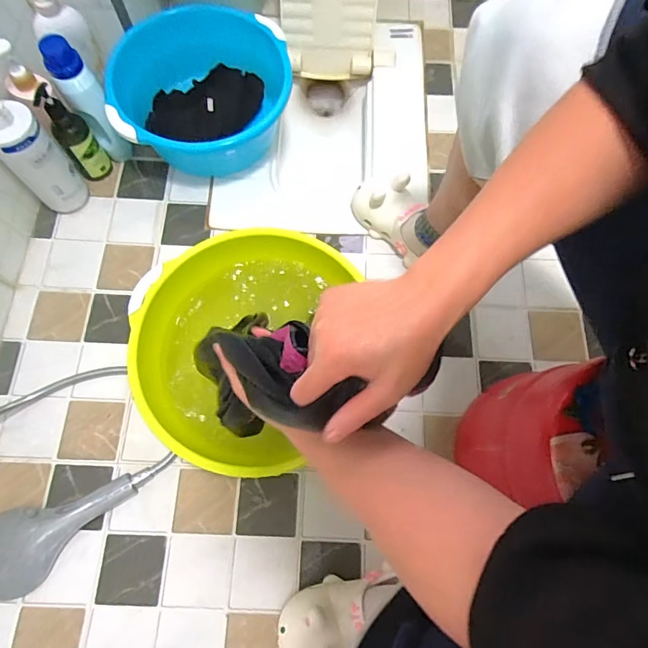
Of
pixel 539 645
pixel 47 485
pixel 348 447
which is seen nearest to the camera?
pixel 539 645

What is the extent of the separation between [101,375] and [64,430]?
103mm

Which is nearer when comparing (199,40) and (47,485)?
(47,485)

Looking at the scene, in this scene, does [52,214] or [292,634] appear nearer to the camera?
[292,634]

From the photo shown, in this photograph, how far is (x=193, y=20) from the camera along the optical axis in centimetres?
82.8

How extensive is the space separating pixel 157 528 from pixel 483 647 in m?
0.565

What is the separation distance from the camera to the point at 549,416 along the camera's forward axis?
0.521 m

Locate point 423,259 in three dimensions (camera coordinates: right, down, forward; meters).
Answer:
(0.073, -0.047, 0.315)

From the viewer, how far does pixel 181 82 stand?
912mm

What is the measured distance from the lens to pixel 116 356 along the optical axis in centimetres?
74.9

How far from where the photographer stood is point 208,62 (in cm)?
89.2

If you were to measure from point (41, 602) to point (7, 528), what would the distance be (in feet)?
0.396

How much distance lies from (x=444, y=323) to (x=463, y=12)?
1.067 meters

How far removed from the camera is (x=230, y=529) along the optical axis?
26.03 inches

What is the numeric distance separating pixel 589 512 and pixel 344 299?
0.223 metres

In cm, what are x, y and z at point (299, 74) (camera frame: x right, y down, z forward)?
(-6.0, -61.2, 104.4)

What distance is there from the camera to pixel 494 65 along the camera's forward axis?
410 millimetres

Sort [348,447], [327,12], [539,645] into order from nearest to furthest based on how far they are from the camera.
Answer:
[539,645]
[348,447]
[327,12]

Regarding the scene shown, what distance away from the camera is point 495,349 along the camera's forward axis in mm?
773

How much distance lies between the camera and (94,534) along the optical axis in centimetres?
65.1

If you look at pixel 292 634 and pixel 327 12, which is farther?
pixel 327 12

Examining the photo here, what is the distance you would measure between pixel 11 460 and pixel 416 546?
2.320 ft

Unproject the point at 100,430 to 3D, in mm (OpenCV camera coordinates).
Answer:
(-372, 177, 710)
